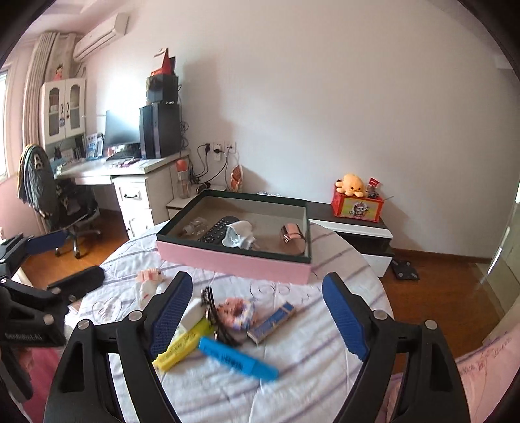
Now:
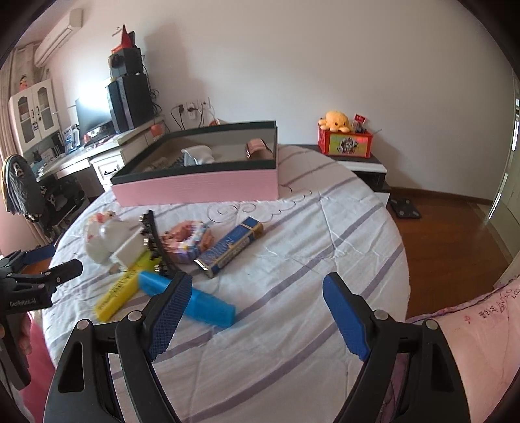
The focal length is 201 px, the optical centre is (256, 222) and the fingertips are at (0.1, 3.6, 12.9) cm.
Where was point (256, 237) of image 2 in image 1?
[290, 317]
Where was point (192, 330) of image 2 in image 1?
[245, 382]
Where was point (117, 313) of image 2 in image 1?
[176, 365]
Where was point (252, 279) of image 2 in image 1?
[288, 350]
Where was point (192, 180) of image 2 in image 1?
[237, 259]
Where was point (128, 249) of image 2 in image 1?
[188, 316]
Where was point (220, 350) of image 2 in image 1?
[266, 397]
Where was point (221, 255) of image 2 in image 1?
[266, 331]
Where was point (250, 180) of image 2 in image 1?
[288, 269]
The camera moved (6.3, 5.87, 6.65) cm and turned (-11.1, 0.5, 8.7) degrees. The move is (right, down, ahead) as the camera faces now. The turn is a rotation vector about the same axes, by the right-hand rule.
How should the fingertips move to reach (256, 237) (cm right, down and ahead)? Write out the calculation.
Same point in image 1: (290, 317)
Lens distortion: too large to triangulate
Depth ≈ 21.6 cm
Right of the camera = (x - centre x) · depth / focal length = (256 - 256) · 21.6 / 201 = 0.0 cm
Down from the camera = (y - centre y) · depth / focal length = (237 - 222) · 21.6 / 201 = 1.6 cm
From the fingertips = (right, down, depth) - fingertips = (0.0, 1.6, 21.6) - (0.1, 3.6, 12.9) = (-0.1, -2.0, 8.7) cm
Between the fingers? no
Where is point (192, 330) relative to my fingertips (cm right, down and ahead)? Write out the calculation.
Same point in image 1: (245, 382)
Lens distortion: too large to triangulate
Depth ≈ 14.0 cm
Right of the camera ≈ -5.1 cm
Down from the camera ≈ 8.7 cm
From the fingertips = (right, down, depth) - fingertips = (-5.1, 8.7, 14.0) - (0.1, 3.6, 12.9) = (-5.2, 5.1, 1.1) cm
Between the fingers? no
